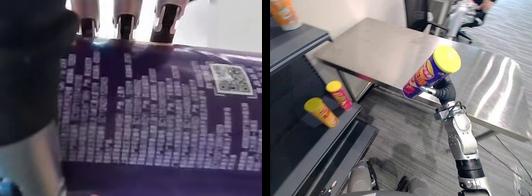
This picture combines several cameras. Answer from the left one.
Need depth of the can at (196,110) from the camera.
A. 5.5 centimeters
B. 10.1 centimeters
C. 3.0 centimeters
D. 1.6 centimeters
B. 10.1 centimeters

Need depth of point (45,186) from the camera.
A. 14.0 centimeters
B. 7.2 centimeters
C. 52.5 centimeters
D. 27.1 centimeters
B. 7.2 centimeters

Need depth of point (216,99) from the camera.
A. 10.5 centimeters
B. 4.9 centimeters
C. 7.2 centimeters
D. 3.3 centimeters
A. 10.5 centimeters

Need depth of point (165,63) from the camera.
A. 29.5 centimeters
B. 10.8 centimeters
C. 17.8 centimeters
B. 10.8 centimeters

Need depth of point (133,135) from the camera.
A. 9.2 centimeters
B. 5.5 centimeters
A. 9.2 centimeters

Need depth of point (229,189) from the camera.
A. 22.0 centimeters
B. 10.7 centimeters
B. 10.7 centimeters

